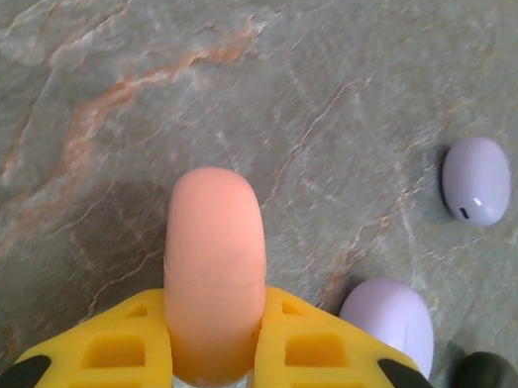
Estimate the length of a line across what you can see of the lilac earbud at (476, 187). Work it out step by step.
Physical size ≈ 4.7 cm
Edges: (476, 138), (476, 225)
Size in the image = 225 - 138 = 87 px
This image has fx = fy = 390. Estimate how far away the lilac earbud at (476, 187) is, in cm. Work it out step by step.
Distance from the camera = focal length × physical size / size in the image = 390 × 4.7 / 87 = 21.1 cm
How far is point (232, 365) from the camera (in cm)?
7.3
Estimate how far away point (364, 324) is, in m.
0.14
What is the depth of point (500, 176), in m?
0.21
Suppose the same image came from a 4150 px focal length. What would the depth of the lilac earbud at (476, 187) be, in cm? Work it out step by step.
Distance from the camera = focal length × physical size / size in the image = 4150 × 4.7 / 87 = 224.2 cm
